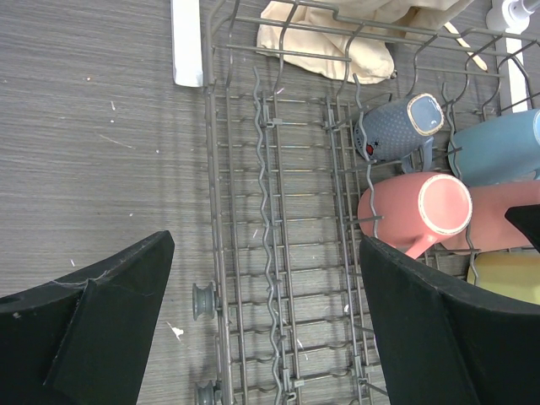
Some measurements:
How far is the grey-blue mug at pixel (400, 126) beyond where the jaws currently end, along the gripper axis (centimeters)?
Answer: Approx. 19.8 centimeters.
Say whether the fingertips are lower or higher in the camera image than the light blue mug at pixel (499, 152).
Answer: Lower.
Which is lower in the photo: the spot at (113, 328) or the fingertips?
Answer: The spot at (113, 328).
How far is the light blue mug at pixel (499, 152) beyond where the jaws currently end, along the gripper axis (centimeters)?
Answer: Approx. 21.0 centimeters.
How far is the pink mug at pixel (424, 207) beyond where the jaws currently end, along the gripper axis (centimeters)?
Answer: Approx. 10.6 centimeters.
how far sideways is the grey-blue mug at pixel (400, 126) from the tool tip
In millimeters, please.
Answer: 137 millimeters to the right.
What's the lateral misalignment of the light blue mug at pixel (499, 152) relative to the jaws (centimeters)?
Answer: 27.2 centimeters to the right.
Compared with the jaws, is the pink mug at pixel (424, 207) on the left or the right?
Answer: Right.
